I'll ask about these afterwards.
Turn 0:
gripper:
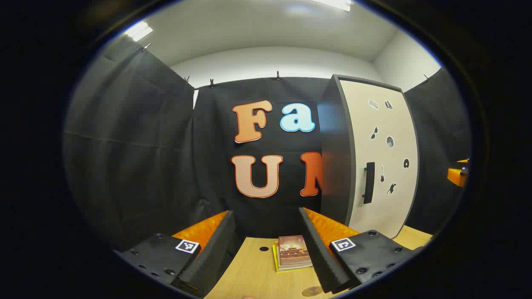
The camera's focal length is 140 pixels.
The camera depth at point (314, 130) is 32.6 inches.
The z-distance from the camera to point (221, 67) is 53.8 inches.
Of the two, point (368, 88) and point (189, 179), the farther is point (189, 179).
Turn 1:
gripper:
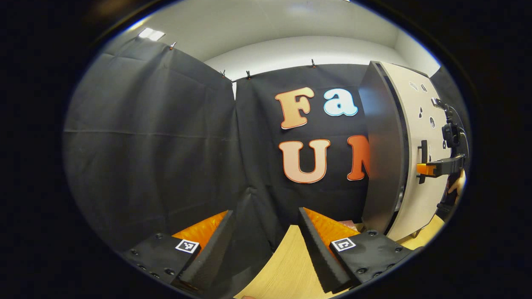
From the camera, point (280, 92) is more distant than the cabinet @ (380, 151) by 19.1 inches.
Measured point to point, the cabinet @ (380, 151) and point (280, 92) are 31.1 inches apart.
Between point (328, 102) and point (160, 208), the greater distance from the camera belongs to point (328, 102).
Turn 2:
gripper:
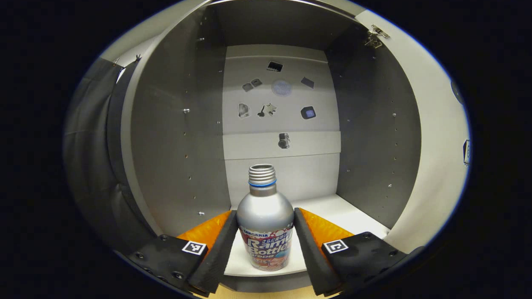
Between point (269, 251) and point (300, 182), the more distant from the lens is point (300, 182).
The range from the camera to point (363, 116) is 10.3 inches.
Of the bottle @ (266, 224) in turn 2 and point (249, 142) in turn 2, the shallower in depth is the bottle @ (266, 224) in turn 2.
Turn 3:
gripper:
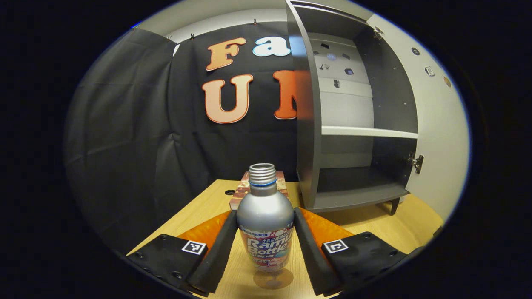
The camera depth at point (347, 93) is 17.9 inches.
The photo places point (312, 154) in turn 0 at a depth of 30.9 inches.
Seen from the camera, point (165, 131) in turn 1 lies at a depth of 18.2 inches.
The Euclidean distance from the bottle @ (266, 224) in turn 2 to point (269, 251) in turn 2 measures 2.0 inches.
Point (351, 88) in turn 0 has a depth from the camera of 14.9 inches.
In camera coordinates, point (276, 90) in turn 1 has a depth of 36.6 inches.
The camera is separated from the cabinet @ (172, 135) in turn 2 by 5.0 inches.
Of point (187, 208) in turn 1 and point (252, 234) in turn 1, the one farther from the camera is point (252, 234) in turn 1.
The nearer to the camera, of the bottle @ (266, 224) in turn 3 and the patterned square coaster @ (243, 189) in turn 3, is the bottle.
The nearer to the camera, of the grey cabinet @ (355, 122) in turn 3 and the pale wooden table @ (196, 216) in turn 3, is the pale wooden table.
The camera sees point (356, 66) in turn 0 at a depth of 53.5 inches.
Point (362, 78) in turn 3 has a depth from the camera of 17.1 inches.
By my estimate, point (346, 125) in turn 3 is 19.2 inches from the camera.
